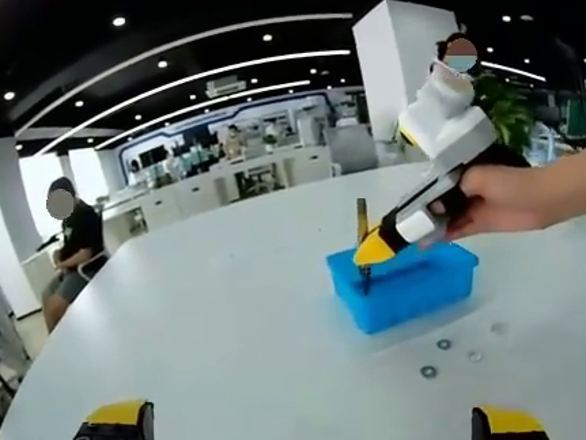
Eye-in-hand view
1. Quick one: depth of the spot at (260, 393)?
approximately 24.6 cm
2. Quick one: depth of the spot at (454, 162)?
approximately 19.6 cm
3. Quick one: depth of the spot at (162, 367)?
approximately 30.7 cm
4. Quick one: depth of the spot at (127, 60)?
approximately 264.5 cm
